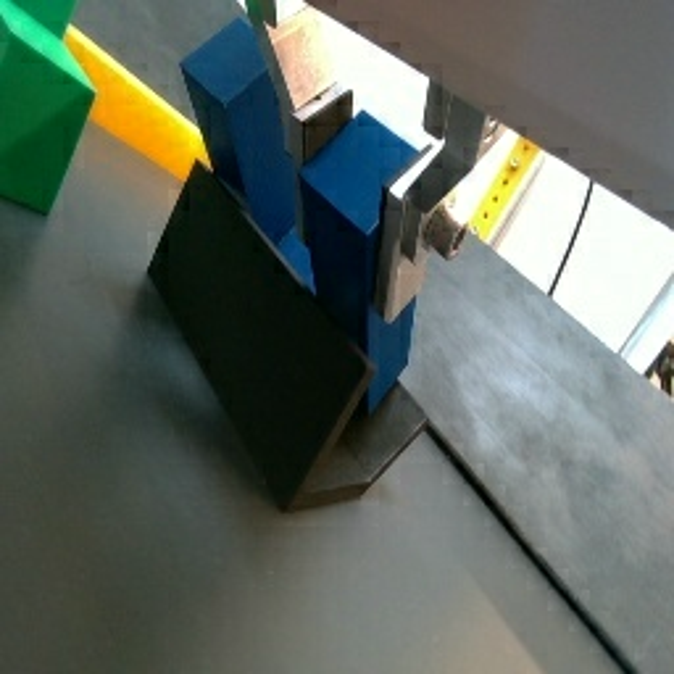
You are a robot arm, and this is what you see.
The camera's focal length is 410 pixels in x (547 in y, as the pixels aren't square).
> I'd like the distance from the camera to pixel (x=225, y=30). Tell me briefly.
Estimated at 16.5 cm.
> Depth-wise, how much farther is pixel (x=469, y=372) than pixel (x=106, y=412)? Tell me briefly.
Pixel (x=469, y=372) sits 26.3 cm further back.
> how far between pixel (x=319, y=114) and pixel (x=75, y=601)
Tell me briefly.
The distance is about 11.2 cm.
